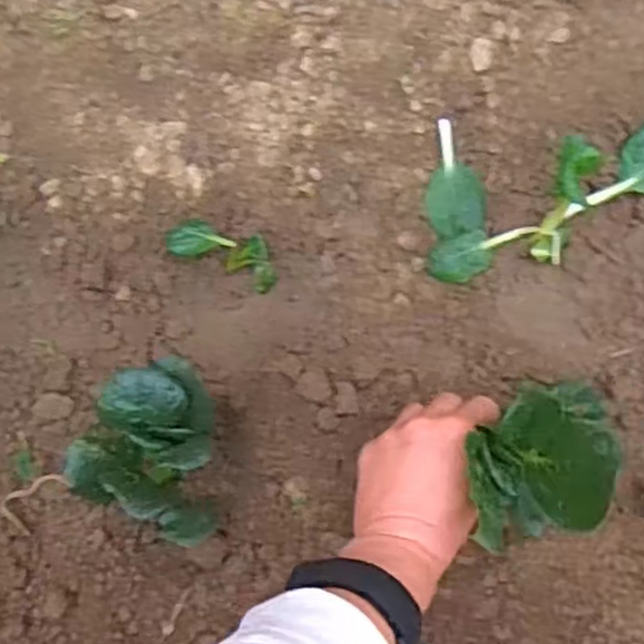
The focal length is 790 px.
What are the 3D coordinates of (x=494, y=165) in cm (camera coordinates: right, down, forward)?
(12.4, -11.3, 59.0)

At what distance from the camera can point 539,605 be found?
20.18 inches

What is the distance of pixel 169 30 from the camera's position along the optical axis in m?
0.59

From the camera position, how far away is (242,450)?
55.9cm

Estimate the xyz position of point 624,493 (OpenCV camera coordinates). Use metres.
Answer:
(0.202, 0.115, 0.533)

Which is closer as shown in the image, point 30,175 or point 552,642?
point 552,642

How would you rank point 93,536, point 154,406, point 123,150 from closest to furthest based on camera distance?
point 154,406, point 93,536, point 123,150

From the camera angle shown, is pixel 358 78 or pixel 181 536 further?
pixel 358 78

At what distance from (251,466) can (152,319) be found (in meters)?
0.13

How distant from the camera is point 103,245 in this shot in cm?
59.1

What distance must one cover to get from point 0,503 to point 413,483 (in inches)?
11.84

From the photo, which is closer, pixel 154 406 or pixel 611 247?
pixel 154 406

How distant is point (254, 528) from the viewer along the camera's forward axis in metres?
0.54

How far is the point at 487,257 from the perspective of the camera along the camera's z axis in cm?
57.5

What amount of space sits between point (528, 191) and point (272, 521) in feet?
0.99

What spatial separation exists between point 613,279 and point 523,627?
0.25 meters

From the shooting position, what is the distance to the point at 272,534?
1.771ft

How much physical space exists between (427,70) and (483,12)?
0.178 feet

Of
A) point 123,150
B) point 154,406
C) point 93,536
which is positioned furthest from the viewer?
point 123,150

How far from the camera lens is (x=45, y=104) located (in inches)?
23.67

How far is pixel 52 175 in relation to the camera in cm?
60.7

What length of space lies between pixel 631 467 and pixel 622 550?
0.186 ft

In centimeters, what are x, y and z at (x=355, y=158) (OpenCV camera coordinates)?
(2.5, -12.0, 59.7)
